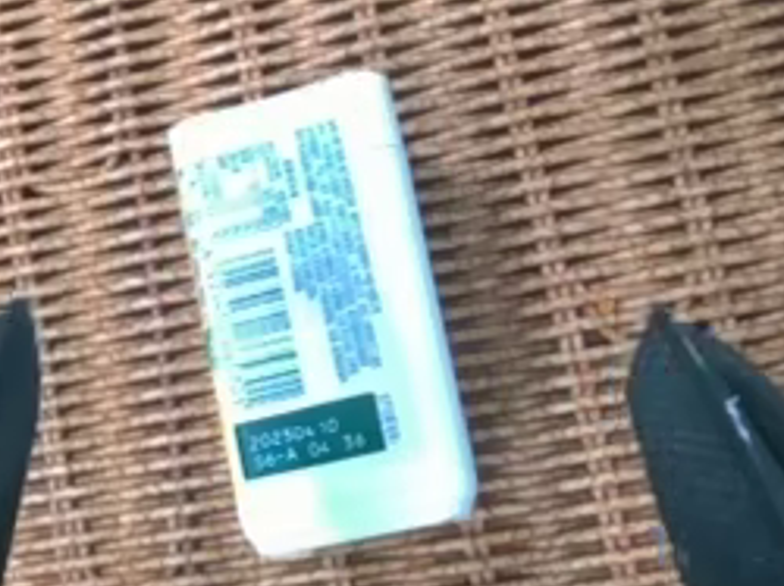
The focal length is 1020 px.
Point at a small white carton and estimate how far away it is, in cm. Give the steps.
Location: (324, 311)
Endpoints: (274, 99), (367, 541)
Apparent size = √((367 - 274)² + (541 - 99)²) = 452 px
Physical size ≈ 7.9 cm
Distance from the camera = focal length · physical size / apparent size = 1020 · 7.9 / 452 = 17.8 cm
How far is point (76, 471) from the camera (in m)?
0.230
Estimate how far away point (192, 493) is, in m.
0.224
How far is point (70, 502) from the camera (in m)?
0.229
